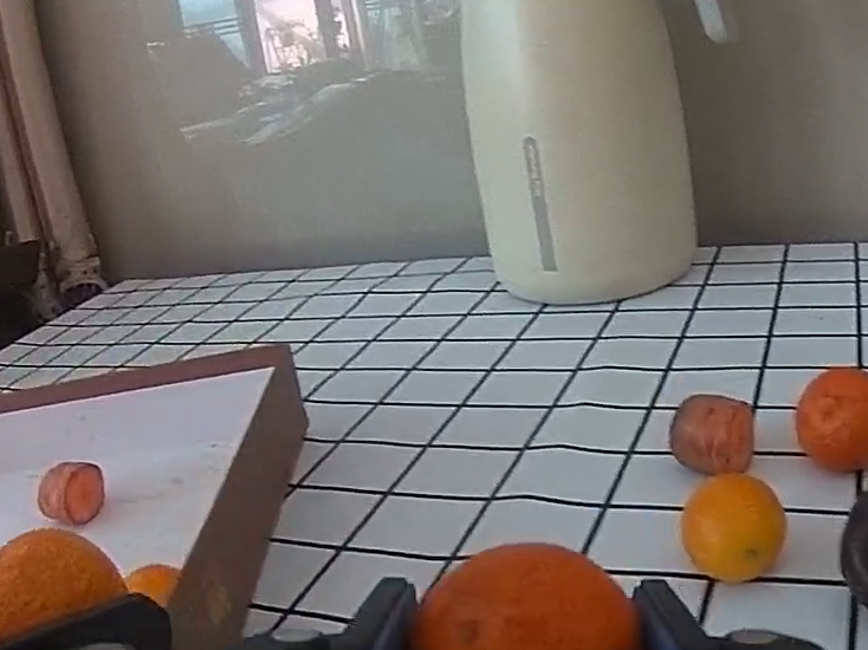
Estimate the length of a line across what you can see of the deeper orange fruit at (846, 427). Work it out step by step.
Physical size ≈ 3.9 cm
Edge pixels: (846, 366), (846, 472)
Size in the image = 472 - 366 = 106 px
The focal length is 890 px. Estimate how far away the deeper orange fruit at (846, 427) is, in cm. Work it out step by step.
Distance from the camera = focal length · physical size / size in the image = 890 · 3.9 / 106 = 32.7 cm
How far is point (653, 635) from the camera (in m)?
0.12
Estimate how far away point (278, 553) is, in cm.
33.4
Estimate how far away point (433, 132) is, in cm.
66.5
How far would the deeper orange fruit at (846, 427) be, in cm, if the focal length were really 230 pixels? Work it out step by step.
Distance from the camera = focal length · physical size / size in the image = 230 · 3.9 / 106 = 8.5 cm
